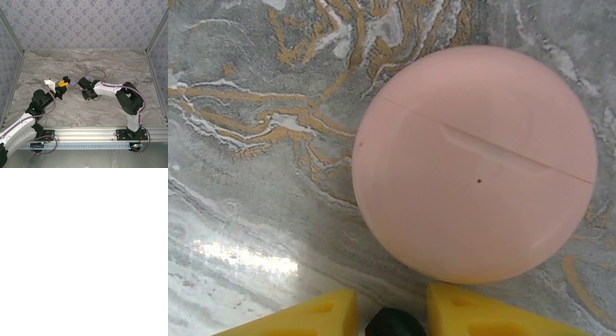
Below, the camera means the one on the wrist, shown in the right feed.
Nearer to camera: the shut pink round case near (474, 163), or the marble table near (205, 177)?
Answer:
shut pink round case
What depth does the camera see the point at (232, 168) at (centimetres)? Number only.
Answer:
9.0
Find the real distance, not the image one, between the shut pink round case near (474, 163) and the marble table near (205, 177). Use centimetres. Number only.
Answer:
6.7
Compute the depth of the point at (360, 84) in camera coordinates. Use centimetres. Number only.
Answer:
8.5
